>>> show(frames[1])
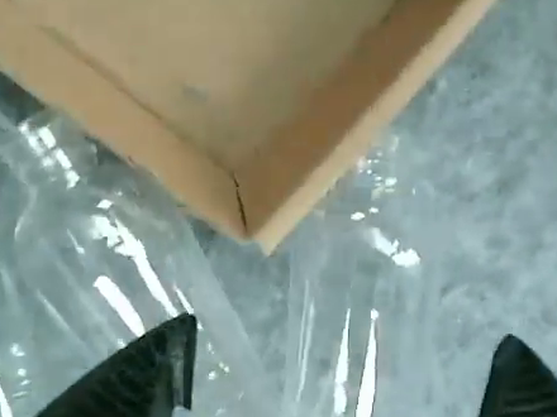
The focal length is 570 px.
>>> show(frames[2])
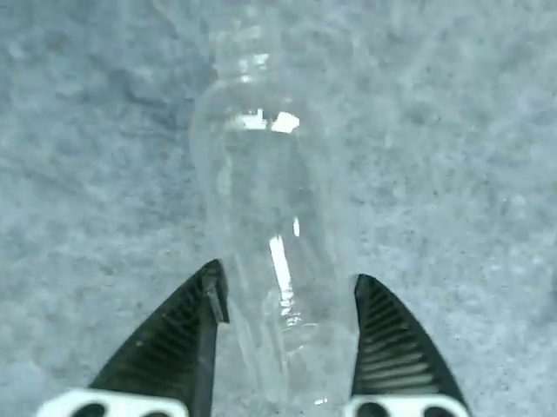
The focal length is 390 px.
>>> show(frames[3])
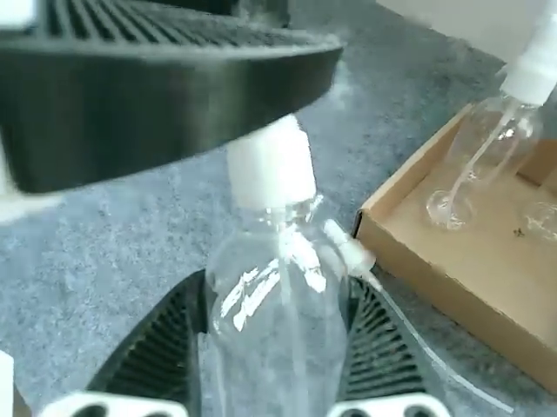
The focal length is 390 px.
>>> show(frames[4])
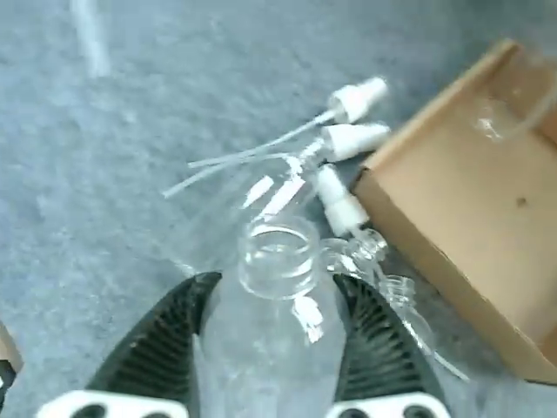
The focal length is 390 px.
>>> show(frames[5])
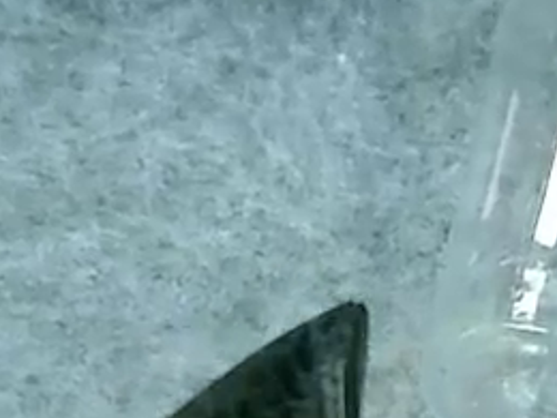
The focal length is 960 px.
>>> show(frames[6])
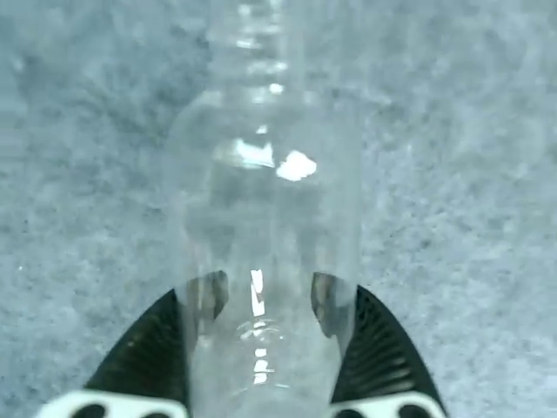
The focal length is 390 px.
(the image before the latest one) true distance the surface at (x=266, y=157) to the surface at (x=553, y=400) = 0.06 metres
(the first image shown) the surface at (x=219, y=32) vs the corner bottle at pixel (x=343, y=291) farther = the corner bottle at pixel (x=343, y=291)
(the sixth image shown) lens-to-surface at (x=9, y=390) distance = 0.16 metres
